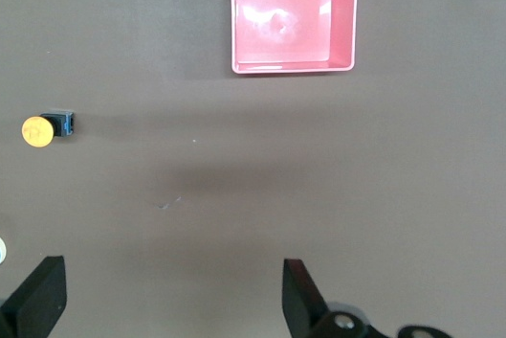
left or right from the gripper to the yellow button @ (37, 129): Left.
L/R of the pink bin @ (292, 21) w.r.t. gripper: Right.
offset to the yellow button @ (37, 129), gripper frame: 18.9 cm left / 3.0 cm up / 29.9 cm forward.
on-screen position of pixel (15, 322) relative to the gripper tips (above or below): Below.
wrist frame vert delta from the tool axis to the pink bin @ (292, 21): 17.0 cm up.
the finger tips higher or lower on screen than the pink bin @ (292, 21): Lower.
